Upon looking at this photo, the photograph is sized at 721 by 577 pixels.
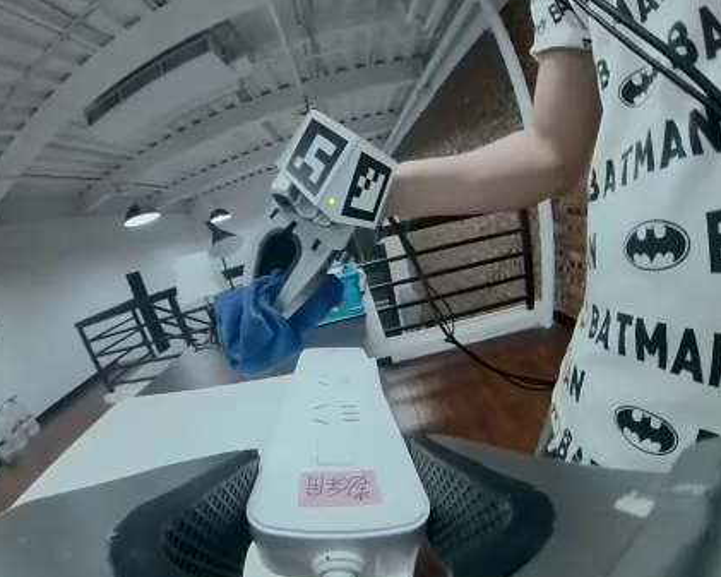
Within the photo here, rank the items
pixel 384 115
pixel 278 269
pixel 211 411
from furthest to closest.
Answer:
pixel 384 115 > pixel 211 411 > pixel 278 269

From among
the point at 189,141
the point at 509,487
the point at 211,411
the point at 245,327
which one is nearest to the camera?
the point at 509,487

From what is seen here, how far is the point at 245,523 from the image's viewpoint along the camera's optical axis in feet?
0.232

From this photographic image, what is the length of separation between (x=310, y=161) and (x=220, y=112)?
3.795 meters

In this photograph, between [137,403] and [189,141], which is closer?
[137,403]

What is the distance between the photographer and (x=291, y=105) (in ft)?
9.135

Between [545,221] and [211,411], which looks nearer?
[211,411]

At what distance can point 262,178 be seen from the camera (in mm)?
4763

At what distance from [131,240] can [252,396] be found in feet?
16.379

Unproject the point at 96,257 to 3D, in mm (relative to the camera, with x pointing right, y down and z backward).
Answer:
(-4173, -579, -2881)

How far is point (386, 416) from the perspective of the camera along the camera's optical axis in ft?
0.373

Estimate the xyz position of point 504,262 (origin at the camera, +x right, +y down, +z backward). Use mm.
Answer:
(1090, -201, -1868)

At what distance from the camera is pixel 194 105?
1977mm

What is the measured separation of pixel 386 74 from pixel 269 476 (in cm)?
380.4

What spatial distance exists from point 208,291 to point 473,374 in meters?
1.540

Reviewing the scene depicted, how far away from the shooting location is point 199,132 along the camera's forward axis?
276.7 cm

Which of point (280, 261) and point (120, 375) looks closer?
point (280, 261)

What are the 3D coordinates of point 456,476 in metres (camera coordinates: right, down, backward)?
(0.035, 0.064, -0.075)

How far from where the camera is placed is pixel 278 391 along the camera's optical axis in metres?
0.503

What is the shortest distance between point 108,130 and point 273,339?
318.1cm

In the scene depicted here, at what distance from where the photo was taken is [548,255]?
160.7cm

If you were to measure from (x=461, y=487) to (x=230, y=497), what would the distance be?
0.262 feet

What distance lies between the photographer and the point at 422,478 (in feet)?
0.298
